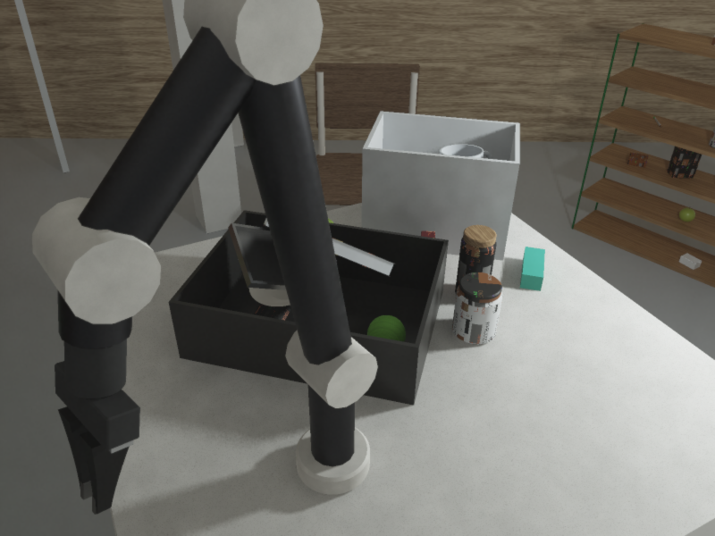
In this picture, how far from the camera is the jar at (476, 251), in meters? I'd say 1.131 m.
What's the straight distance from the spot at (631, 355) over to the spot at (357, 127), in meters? Roughly 1.835 m.
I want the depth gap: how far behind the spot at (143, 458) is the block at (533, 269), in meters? 0.334 m behind.
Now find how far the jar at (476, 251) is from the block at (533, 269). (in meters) Close to 0.172 m.
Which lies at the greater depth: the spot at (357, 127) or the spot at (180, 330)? The spot at (357, 127) is farther.
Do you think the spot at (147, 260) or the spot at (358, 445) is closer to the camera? Going with the spot at (147, 260).
